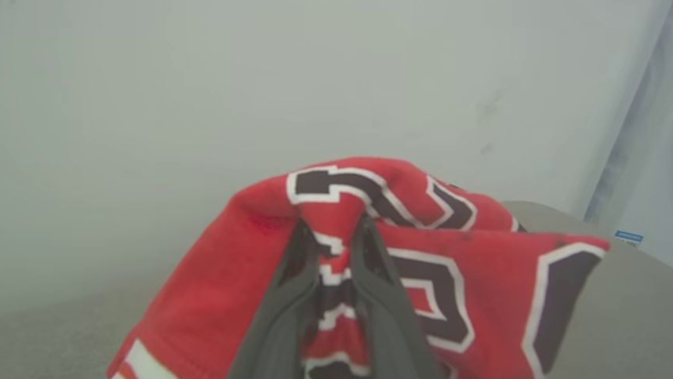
camera distance: point (671, 330) less than point (110, 208)? (yes/no)
Answer:
Yes
Could you estimate how far point (323, 4) is from the camera, in millimeters?
Answer:
519 millimetres
Am I right that point (645, 268) is closer to the camera than point (26, 1), or not? (yes/no)
Answer:
No
Is the camera more than 190 millimetres away from point (119, 291)? (yes/no)
Answer:
Yes
